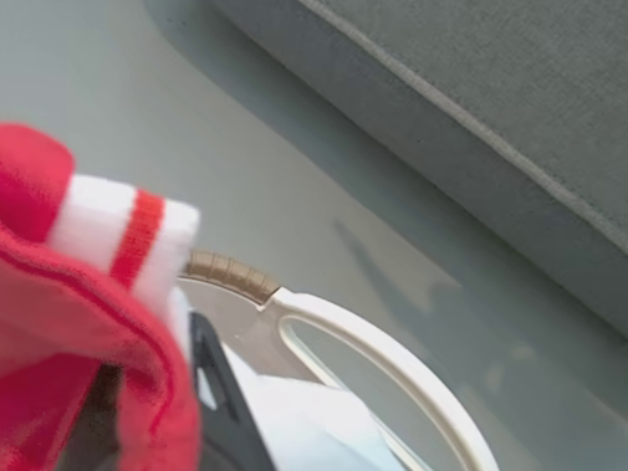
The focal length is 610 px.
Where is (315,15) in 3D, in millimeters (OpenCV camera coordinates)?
(-1, -140, 413)

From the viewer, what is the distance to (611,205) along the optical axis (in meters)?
0.383

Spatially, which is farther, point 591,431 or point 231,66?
point 231,66

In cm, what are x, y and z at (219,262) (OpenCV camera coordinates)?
(-3.6, 1.0, 23.5)

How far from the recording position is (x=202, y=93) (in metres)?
0.491

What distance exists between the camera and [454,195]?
1.522 ft

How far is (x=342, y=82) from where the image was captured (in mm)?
443

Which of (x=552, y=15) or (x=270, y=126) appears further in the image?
(x=270, y=126)

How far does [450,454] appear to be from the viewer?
24.4 cm

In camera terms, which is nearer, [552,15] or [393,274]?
[552,15]

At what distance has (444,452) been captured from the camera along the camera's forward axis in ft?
0.808

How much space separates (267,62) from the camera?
1.754 feet

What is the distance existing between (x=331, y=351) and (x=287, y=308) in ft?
0.118

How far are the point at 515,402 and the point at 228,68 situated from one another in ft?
1.095

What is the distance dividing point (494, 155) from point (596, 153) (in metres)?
0.055

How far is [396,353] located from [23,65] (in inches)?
14.62

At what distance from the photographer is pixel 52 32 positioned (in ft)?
1.531

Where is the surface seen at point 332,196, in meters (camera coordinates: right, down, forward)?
(0.013, -0.029, 0.486)

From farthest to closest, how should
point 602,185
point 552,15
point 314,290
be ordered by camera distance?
point 314,290
point 602,185
point 552,15

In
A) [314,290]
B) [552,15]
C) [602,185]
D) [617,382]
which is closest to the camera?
[552,15]

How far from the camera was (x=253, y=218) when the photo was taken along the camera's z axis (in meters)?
0.447

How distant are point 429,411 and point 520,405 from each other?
0.822 ft

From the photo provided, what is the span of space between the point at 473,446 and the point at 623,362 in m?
0.333
